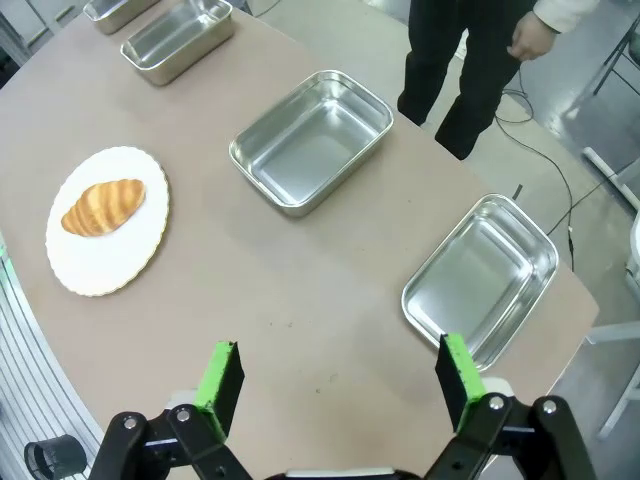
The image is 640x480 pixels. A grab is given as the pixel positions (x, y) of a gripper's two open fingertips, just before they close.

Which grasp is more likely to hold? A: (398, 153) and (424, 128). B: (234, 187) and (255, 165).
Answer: B

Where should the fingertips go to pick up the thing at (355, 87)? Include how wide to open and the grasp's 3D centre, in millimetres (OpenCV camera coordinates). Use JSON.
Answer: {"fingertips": [[344, 159], [372, 175]], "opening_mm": 40, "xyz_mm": [46, -97, 429]}

